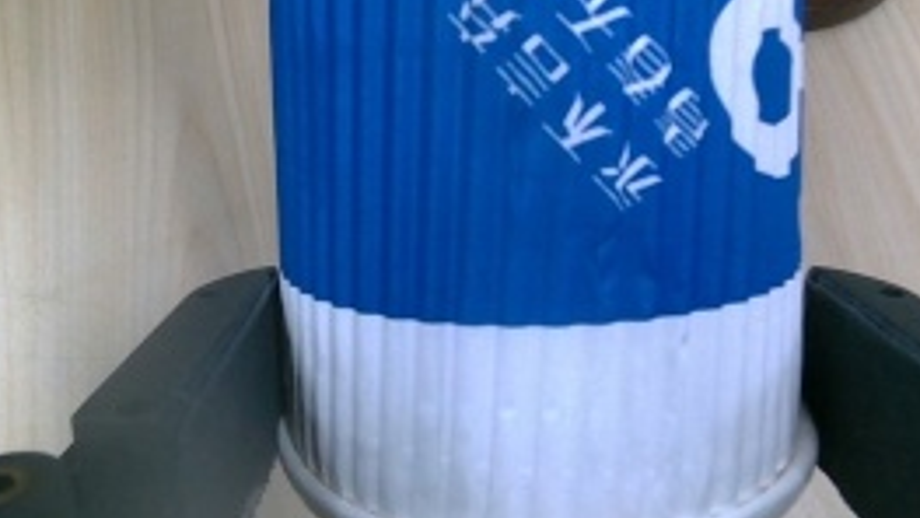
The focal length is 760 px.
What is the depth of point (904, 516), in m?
0.077
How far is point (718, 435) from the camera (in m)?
0.075
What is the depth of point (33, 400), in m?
0.208
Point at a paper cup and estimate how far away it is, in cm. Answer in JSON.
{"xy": [536, 1], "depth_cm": 6.4}
